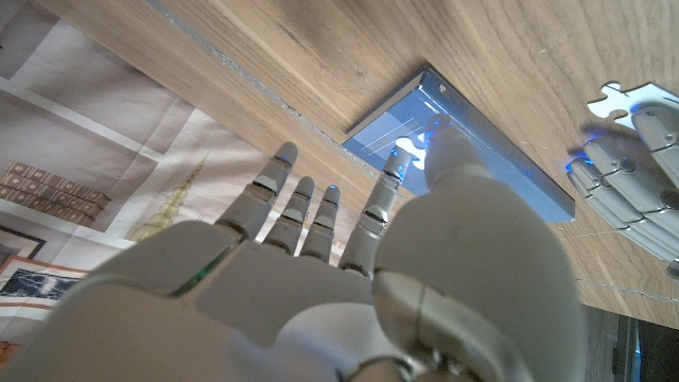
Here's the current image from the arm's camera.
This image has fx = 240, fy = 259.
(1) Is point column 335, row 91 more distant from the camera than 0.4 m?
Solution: no
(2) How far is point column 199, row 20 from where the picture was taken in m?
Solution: roughly 0.265 m
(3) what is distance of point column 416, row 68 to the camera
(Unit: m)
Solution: roughly 0.206 m
